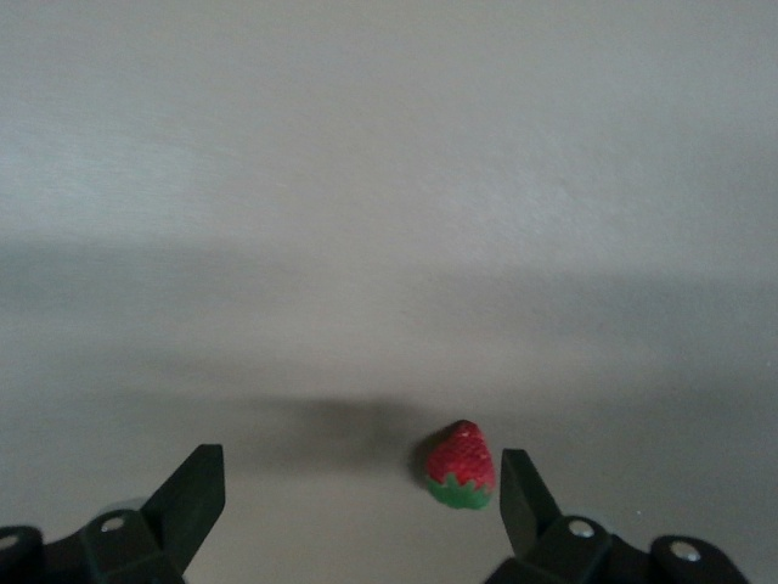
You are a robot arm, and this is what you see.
- fingertip plane to the strawberry @ (x=460, y=469): 4 centimeters
- the strawberry @ (x=460, y=469) horizontal offset from tool tip: 4 centimeters to the right
